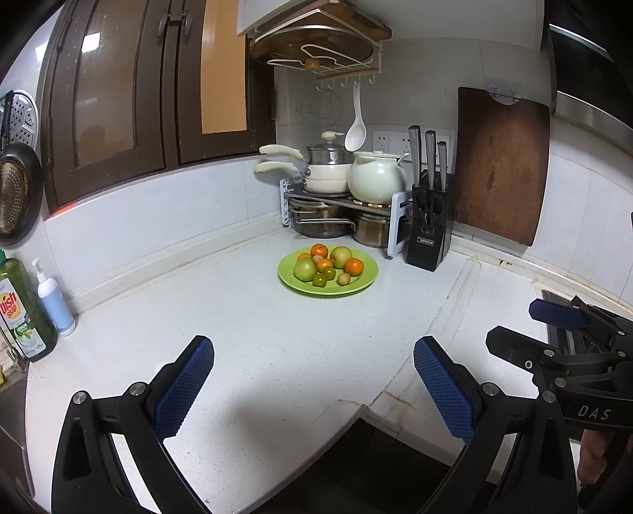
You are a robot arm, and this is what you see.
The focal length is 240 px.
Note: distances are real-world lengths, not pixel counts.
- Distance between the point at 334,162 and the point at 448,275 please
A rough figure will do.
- 17 inches
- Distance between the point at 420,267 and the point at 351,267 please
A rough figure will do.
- 7 inches
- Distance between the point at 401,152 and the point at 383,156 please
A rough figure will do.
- 8 inches
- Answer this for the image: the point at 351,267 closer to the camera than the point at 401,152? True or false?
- True
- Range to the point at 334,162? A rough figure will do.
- 26 inches
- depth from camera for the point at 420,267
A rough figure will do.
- 22 inches
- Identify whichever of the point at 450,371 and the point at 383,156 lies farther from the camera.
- The point at 383,156
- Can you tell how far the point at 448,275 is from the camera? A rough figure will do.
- 21 inches
